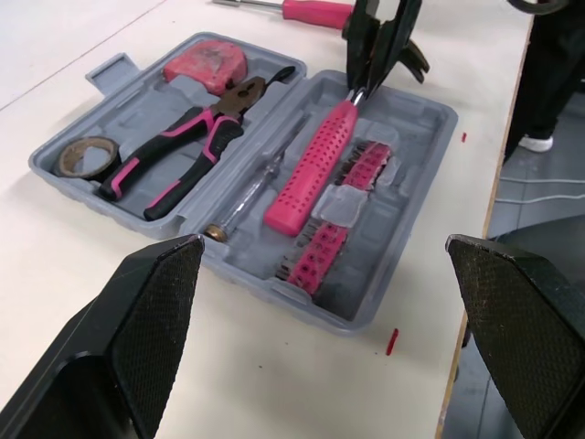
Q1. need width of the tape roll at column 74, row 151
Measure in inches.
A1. Approximately 1.7 in.

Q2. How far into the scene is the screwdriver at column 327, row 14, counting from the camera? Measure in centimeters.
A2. Approximately 37.8 cm.

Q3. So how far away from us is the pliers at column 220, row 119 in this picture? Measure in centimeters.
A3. Approximately 26.9 cm.

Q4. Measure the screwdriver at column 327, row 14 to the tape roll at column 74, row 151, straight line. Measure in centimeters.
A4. Approximately 28.3 cm.

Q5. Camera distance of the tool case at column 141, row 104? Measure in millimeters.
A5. Approximately 292 mm.

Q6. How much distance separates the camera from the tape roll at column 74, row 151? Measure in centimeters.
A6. Approximately 25.8 cm.

